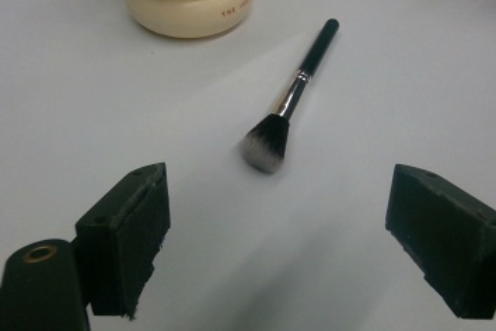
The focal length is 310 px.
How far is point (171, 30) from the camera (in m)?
0.22
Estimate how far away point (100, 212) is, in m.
0.07
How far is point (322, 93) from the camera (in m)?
0.21
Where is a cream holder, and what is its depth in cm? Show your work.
Pixel: (181, 16)
Edges: (132, 16), (244, 16)
Size in pixels = 244 - 132 = 112 px
Actual size ≈ 8.3 cm
Depth = focal length * actual size / size in pixels = 310 * 8.3 / 112 = 23.0 cm
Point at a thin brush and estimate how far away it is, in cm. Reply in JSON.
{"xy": [264, 143], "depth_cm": 16.4}
